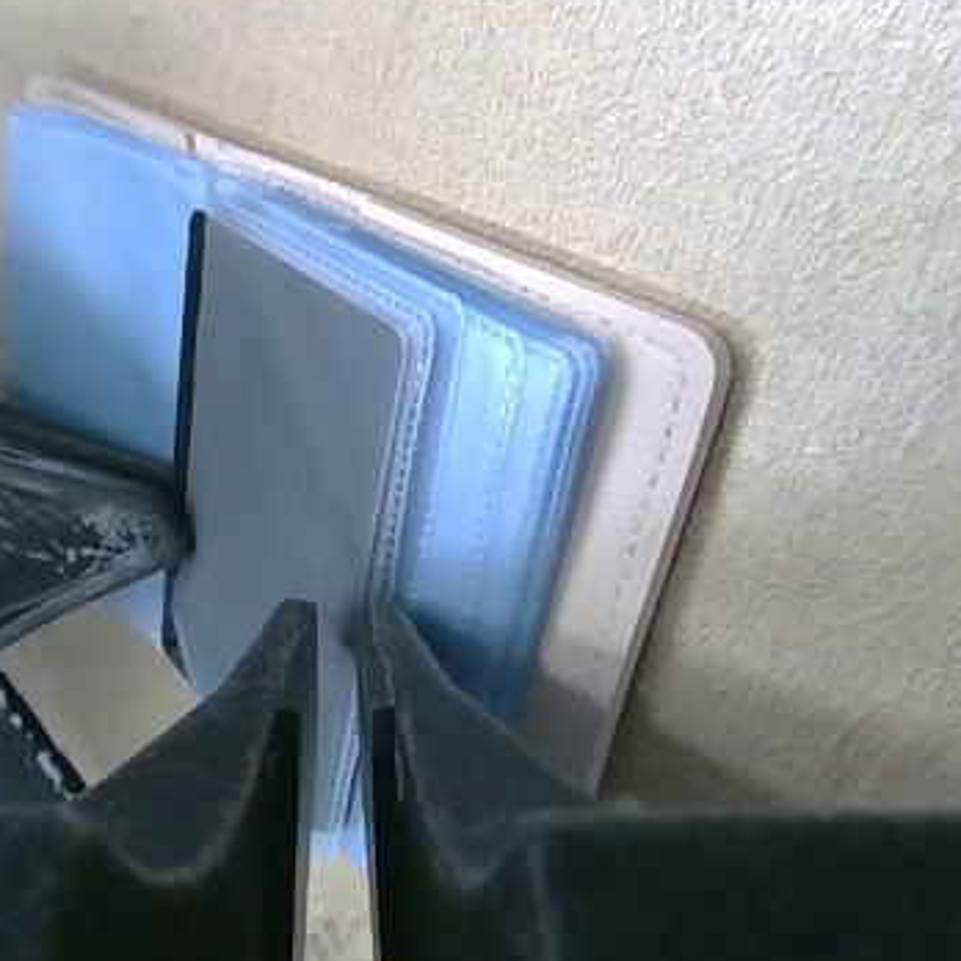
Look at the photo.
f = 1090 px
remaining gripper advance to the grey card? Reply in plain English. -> Close to 3.0 cm.
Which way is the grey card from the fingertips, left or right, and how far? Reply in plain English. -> About 0.5 cm to the left.
